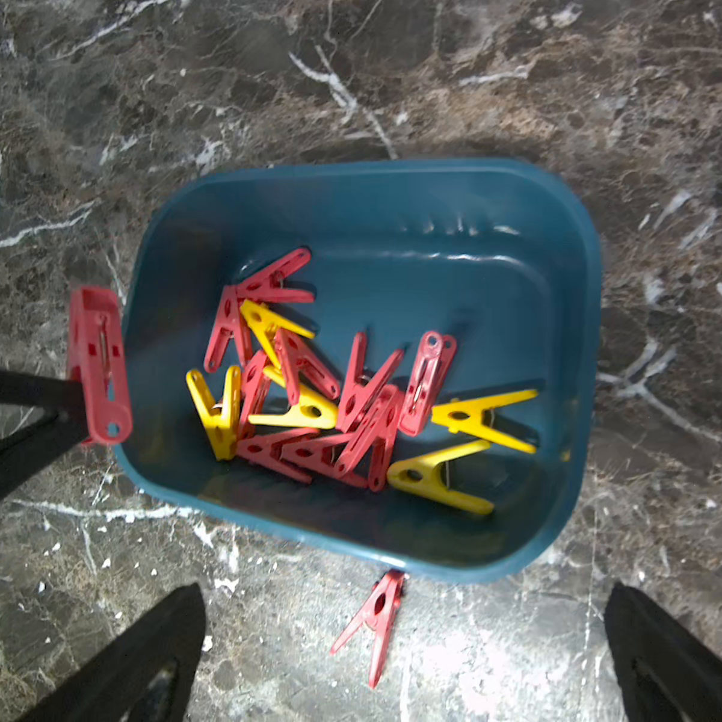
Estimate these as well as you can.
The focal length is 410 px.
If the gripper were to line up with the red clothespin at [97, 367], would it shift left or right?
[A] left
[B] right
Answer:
[A]
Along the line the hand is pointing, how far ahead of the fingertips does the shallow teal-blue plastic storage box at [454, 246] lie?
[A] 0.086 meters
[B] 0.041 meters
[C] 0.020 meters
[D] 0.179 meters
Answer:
[D]
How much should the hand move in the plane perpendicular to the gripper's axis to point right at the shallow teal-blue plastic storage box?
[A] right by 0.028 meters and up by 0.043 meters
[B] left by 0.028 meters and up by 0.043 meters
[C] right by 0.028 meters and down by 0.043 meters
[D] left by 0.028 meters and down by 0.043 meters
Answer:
[A]
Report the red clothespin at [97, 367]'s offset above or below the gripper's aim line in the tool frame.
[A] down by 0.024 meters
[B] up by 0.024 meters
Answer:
[B]
